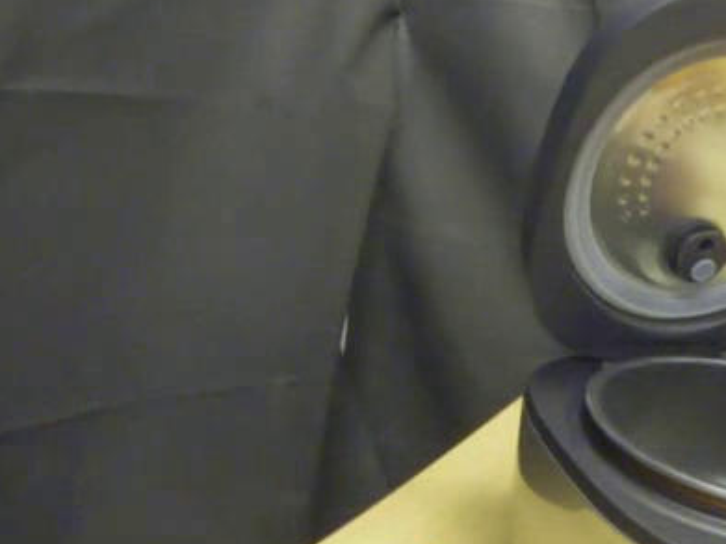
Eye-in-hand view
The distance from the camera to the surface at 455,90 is 85 centimetres.
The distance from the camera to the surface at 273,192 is 77 centimetres.
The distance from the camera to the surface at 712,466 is 33 centimetres.
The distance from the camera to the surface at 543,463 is 27 centimetres.
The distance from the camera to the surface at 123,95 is 61 centimetres.
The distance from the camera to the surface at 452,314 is 88 centimetres.
